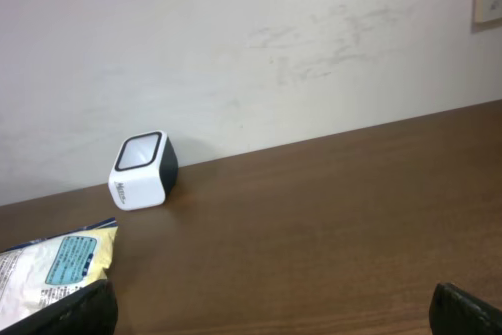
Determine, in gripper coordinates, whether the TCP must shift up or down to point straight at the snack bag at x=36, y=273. down
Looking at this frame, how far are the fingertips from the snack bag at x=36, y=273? 34.7 centimeters
